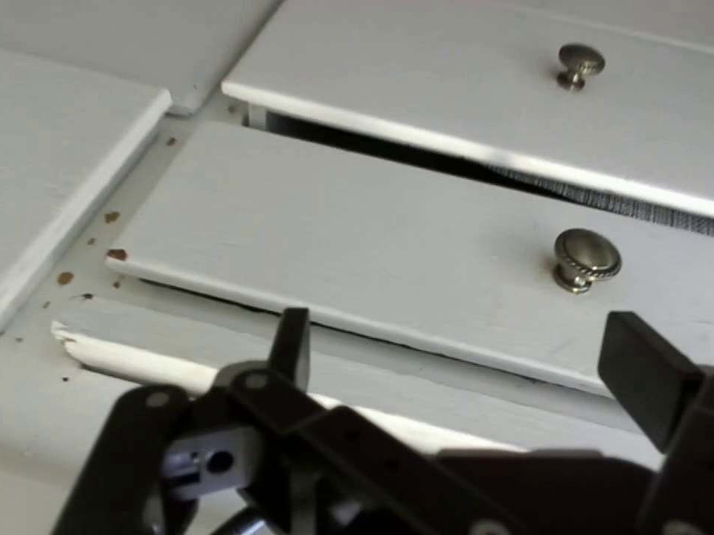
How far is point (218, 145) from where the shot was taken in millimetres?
281

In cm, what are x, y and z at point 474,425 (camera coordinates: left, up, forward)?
(-4.3, -5.8, 20.1)

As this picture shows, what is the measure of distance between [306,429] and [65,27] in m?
0.360

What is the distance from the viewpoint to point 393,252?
24.9 cm

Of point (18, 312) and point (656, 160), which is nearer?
point (18, 312)

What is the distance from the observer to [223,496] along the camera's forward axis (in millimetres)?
197

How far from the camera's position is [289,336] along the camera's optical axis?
137 millimetres

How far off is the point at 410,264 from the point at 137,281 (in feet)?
0.402

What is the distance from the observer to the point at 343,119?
303 mm

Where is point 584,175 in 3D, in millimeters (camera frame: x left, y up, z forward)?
(-123, 50, 297)

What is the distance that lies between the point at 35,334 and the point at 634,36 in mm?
449

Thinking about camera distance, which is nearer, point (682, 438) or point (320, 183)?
point (682, 438)

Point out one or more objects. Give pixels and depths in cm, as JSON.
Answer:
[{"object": "top drawer", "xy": [428, 74], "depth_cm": 34.1}]

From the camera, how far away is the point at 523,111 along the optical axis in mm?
327

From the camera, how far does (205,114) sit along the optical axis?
0.315m

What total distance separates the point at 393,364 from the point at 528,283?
0.241ft

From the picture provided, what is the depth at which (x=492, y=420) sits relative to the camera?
0.203 meters

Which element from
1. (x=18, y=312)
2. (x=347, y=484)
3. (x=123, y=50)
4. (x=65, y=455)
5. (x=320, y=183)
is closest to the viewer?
(x=347, y=484)
